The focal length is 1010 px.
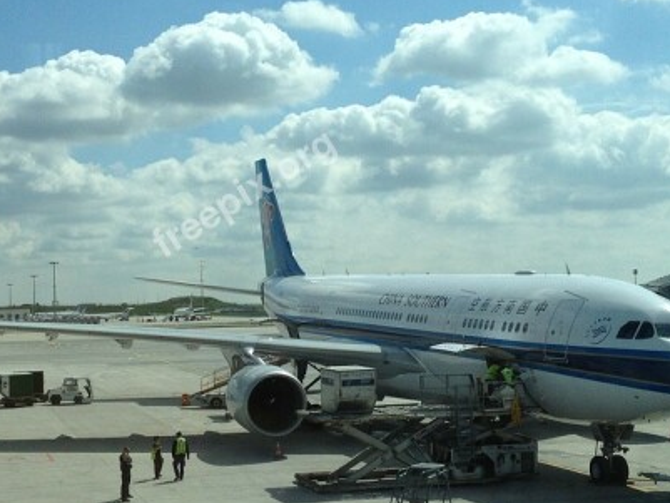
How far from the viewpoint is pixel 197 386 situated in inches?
2151

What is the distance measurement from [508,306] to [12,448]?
16.3 metres

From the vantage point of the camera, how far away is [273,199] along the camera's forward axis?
57.0m

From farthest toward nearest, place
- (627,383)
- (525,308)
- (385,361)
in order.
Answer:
(385,361) > (525,308) > (627,383)

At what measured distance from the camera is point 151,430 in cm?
3632

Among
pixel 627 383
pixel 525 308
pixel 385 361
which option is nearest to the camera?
pixel 627 383

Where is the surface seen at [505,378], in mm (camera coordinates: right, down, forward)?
(4432, 3318, 26603)

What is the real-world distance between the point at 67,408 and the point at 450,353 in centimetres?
2108

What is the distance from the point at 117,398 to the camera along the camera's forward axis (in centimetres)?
4837

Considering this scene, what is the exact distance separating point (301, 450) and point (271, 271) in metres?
26.4

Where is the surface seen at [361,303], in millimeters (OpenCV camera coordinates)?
(1044, 2066, 40276)

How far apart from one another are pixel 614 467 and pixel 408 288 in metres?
12.8

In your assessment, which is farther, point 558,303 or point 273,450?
point 273,450

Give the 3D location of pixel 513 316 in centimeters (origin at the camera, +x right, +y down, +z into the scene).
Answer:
(494, 181, 2829)

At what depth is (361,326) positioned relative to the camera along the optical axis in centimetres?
3887

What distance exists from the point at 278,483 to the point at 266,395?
15.9 ft

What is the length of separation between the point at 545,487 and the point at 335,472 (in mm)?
5268

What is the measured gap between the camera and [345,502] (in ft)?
77.4

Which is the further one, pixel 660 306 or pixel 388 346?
pixel 388 346

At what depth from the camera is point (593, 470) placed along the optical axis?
26011 millimetres

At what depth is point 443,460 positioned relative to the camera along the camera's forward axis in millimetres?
26511

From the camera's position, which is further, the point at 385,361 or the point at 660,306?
the point at 385,361

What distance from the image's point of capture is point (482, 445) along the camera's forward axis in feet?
88.0
